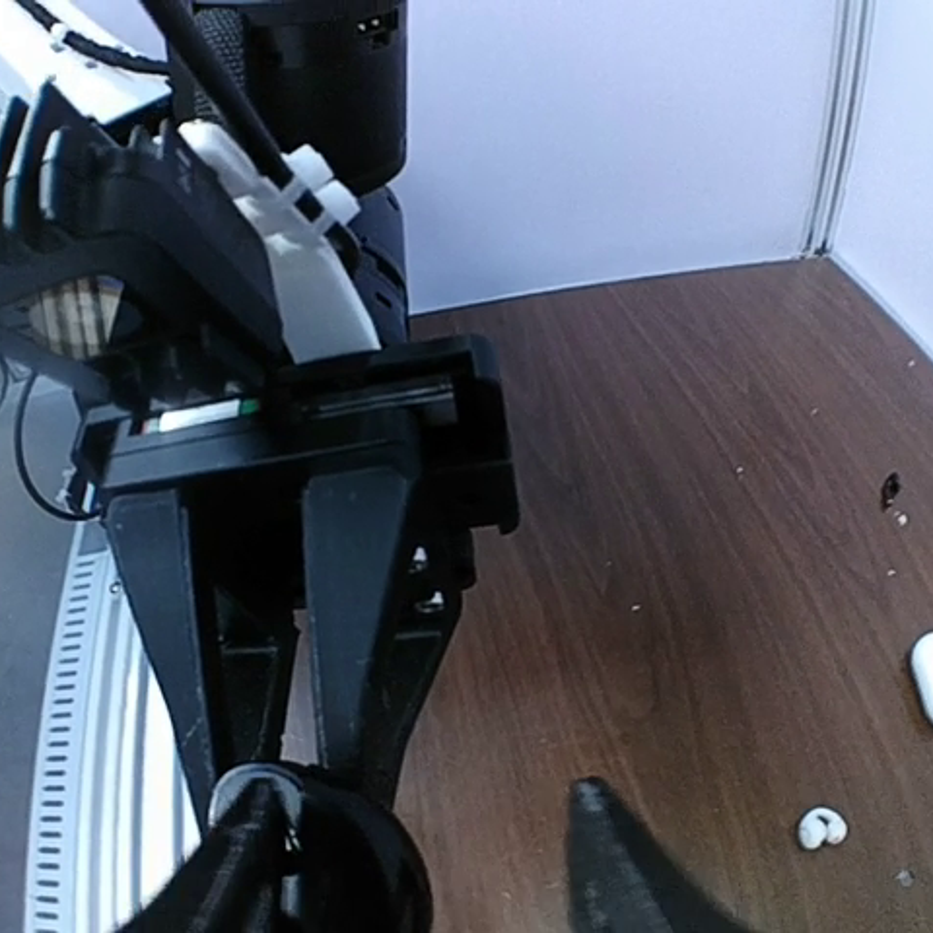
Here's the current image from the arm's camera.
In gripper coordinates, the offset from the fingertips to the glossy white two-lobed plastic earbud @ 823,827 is 8.9 in to the right, 8.3 in down and 4.5 in forward.
